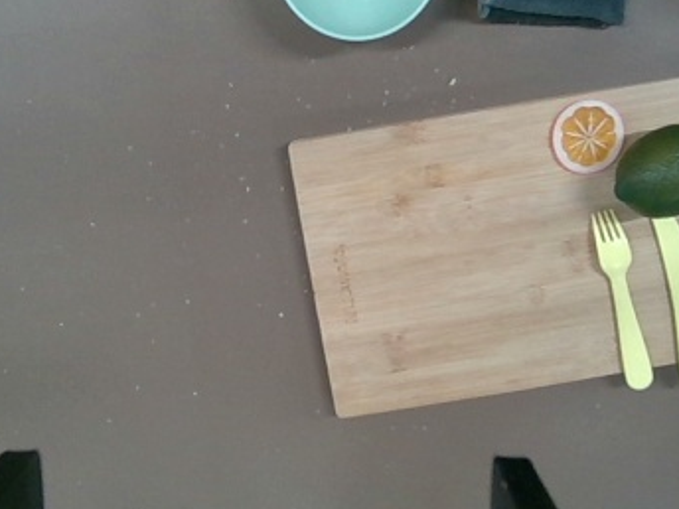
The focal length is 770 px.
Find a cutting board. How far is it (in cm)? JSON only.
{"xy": [508, 241], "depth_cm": 61.6}
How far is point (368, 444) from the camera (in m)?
0.67
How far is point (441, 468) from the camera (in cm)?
67.1
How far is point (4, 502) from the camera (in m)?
0.13
